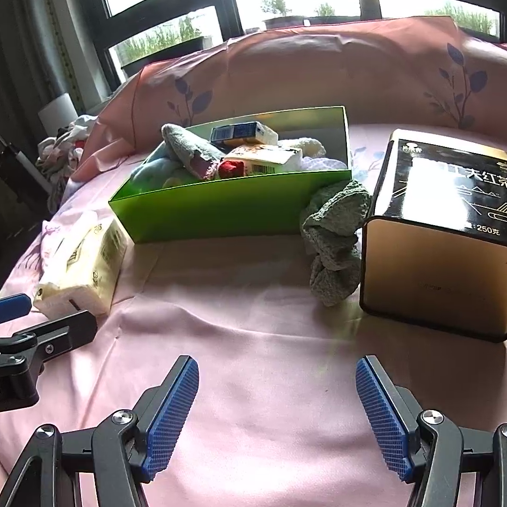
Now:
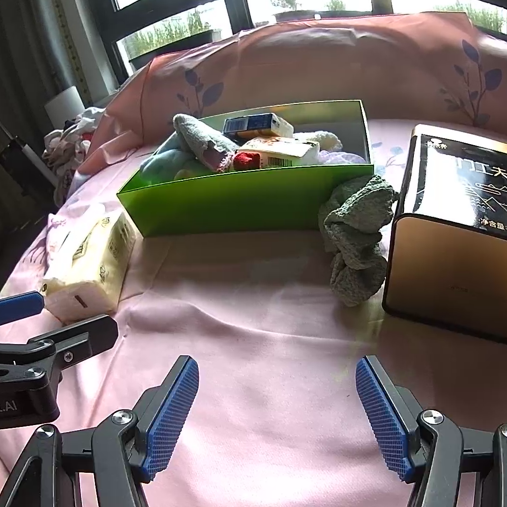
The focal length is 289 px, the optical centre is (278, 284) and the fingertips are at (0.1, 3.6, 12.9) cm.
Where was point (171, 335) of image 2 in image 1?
[160, 336]
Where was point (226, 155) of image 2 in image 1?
[212, 163]
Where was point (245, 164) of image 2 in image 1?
[230, 172]
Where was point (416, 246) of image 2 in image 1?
[389, 247]
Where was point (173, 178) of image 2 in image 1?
[162, 186]
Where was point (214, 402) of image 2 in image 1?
[200, 398]
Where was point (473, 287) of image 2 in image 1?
[447, 285]
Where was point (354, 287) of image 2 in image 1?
[332, 287]
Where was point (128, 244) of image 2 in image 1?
[120, 250]
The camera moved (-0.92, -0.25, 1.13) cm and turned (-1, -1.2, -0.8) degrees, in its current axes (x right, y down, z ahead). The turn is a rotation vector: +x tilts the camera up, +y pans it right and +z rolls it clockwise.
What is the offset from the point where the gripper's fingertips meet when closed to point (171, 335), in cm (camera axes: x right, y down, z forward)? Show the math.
Same point in image 1: (160, 336)
Lens distortion: small
With the camera's turn undone = (160, 336) rotated by (1, 1.2, 0.8) degrees = (167, 329)
Shift in y = 329 - 335 = -6 px, too small to triangulate
Estimated depth ≈ 22.5 cm
Right of the camera ≈ -8.9 cm
Down from the camera ≈ 4.2 cm
Offset = (right, down, depth) - fingertips = (-8.9, 4.2, 22.5) - (0.1, 3.6, 12.9) = (-9.0, 0.6, 9.6) cm
Between the fingers? no
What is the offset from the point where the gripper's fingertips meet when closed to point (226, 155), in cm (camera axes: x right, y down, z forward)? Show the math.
Same point in image 1: (212, 163)
Lens distortion: too large to triangulate
Estimated depth ≈ 28.4 cm
Right of the camera ≈ -5.6 cm
Down from the camera ≈ -13.8 cm
Offset = (right, down, depth) - fingertips = (-5.6, -13.8, 28.4) - (0.1, 3.6, 12.9) = (-5.7, -17.4, 15.5) cm
Between the fingers? no
